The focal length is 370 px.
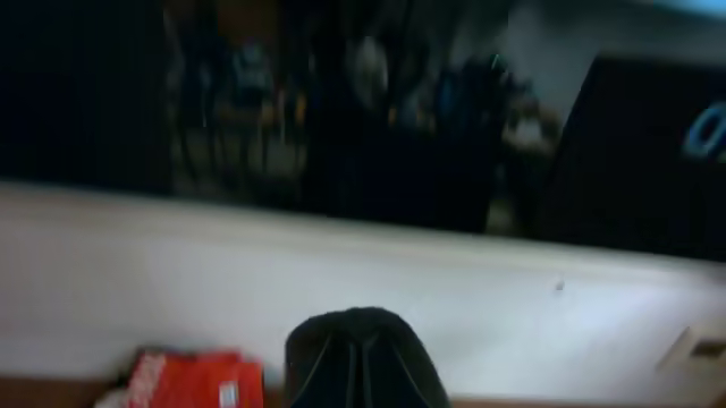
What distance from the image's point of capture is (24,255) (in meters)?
0.581

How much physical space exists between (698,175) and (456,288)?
53.2cm

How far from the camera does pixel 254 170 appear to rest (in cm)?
67.5

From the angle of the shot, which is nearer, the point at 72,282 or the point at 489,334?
the point at 72,282

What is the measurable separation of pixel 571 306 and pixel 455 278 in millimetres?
266

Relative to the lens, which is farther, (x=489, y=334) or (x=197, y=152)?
(x=489, y=334)

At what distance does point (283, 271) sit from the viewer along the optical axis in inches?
24.89

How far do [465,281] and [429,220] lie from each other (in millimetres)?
140

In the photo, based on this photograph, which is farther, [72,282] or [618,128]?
[618,128]

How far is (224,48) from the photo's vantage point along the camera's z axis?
59.5cm

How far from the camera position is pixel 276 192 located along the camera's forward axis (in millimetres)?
694

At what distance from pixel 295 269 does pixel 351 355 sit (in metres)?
0.577

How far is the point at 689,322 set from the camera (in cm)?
78.2

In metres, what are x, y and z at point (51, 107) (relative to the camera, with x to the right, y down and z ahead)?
(-0.511, -0.160, 0.595)

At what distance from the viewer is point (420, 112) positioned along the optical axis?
2.244 ft

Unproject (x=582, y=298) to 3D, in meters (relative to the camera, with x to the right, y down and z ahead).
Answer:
(0.432, 0.186, 0.724)

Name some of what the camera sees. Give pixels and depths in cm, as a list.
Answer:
- T-shirt [357, 333]: 8.1 cm

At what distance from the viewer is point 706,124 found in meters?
0.679
